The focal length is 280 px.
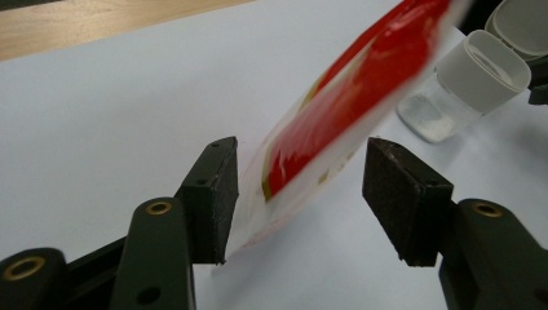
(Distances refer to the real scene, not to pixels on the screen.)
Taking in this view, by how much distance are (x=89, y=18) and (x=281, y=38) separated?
0.668 ft

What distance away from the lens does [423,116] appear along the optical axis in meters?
0.33

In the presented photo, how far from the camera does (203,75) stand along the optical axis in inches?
10.97

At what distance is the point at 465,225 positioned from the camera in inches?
2.56

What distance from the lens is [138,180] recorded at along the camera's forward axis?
211 mm

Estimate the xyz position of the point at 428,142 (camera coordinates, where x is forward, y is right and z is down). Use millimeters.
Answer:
(344, 190, -15)

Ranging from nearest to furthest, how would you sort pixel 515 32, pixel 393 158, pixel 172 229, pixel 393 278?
1. pixel 172 229
2. pixel 393 158
3. pixel 393 278
4. pixel 515 32

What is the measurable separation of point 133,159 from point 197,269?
0.317 feet

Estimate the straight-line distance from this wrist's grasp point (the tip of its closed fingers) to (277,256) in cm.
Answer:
13.2

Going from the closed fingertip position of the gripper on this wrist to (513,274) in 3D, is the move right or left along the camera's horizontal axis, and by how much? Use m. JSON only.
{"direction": "right", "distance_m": 0.034}

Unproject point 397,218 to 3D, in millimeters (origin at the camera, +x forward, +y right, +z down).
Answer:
(83, 37, 19)

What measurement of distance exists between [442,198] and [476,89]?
0.862ft

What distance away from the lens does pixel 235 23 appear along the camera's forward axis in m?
0.33

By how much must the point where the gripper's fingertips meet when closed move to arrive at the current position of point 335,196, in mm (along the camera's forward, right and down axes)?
(152, 48, 37)

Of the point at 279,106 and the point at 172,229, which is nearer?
the point at 172,229

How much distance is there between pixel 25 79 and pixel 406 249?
285 mm

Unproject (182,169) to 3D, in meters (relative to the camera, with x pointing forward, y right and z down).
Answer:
(0.226, -0.074, 0.012)

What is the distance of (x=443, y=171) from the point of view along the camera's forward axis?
32.9 cm

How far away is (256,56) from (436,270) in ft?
0.94

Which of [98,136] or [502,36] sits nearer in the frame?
[98,136]

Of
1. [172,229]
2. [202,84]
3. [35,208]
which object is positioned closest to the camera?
[172,229]

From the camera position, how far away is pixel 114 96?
236 mm

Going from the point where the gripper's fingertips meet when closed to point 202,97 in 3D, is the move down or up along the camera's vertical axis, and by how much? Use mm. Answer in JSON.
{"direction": "up", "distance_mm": 56}

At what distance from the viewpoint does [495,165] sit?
0.37 meters

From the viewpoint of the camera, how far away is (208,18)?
1.046 ft

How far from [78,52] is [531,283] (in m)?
0.31
